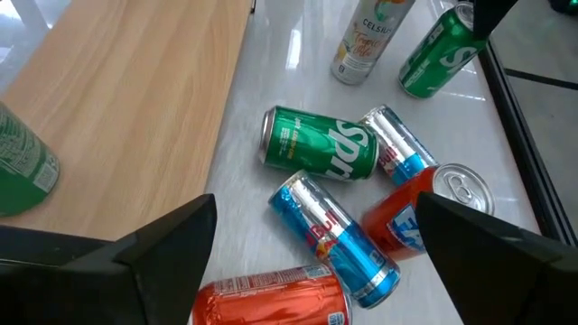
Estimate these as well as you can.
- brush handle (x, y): No brush handle visible
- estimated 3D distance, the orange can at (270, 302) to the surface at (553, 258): 189 mm
